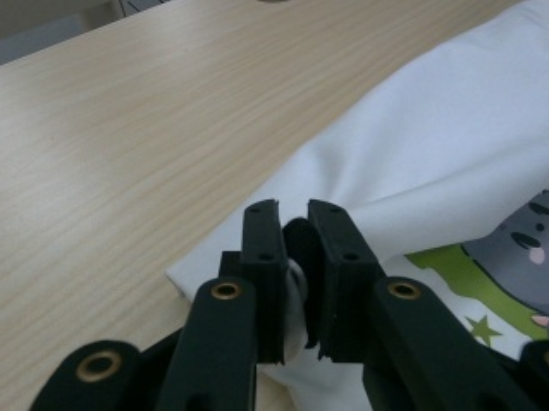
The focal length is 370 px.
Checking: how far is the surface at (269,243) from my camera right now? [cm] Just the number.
8.3

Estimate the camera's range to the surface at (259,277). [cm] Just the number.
7.6

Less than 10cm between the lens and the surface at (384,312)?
yes

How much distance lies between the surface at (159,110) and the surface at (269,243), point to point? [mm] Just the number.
214

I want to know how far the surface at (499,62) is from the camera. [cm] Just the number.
21.7

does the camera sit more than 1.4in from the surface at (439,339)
yes

